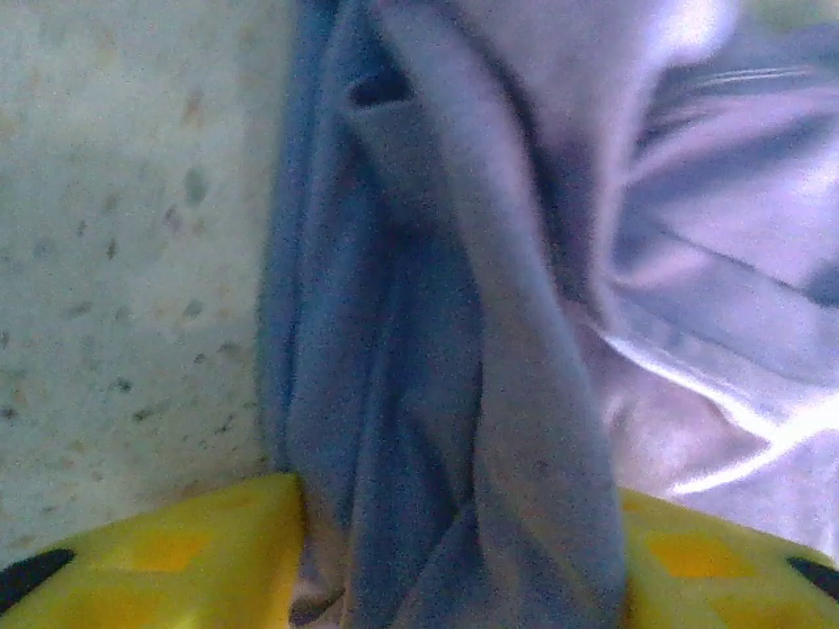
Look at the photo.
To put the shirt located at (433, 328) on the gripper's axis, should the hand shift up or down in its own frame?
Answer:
up
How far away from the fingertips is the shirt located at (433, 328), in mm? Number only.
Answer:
32
